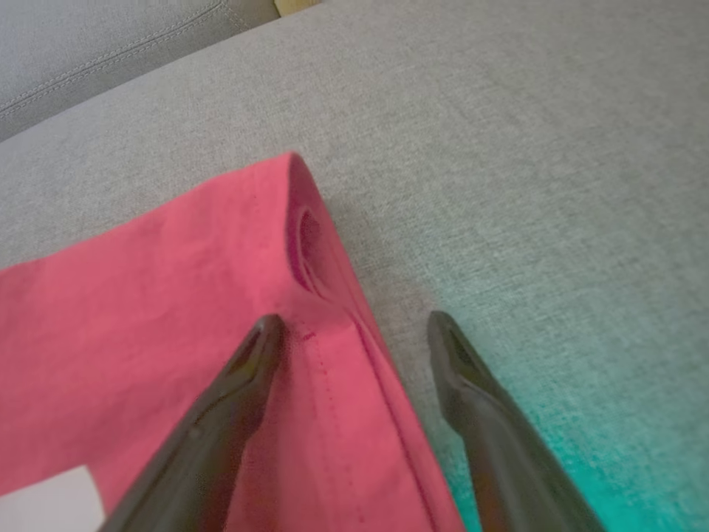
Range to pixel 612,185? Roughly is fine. Pixel 612,185 sits about 0.11 m away.
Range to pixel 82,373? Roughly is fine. Pixel 82,373 sits about 0.10 m away.
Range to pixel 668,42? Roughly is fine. Pixel 668,42 sits about 0.14 m away.
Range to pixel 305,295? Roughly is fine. Pixel 305,295 sits about 0.09 m away.
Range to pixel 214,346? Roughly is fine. Pixel 214,346 sits about 0.10 m away.
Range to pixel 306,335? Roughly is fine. Pixel 306,335 sits about 0.10 m away.
